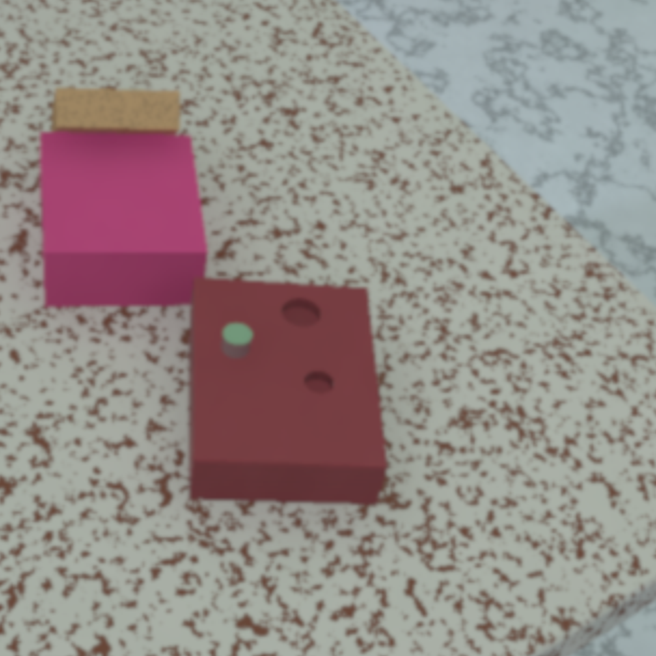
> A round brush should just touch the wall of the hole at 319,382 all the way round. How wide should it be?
1.5 cm
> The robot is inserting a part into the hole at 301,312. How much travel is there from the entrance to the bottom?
0.7 cm
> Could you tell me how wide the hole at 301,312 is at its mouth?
2.0 cm
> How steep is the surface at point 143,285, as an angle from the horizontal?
90 degrees
